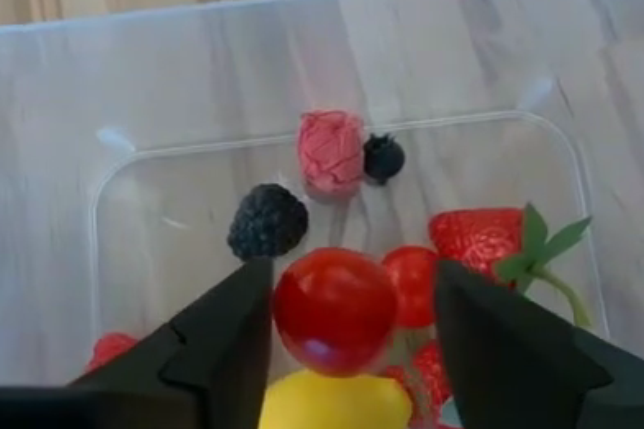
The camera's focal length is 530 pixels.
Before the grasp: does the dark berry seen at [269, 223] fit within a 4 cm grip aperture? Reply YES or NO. YES
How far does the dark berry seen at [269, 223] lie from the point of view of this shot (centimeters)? about 16.1 cm
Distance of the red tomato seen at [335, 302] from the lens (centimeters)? about 10.2 cm
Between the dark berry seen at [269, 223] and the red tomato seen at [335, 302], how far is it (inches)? about 2.4 in
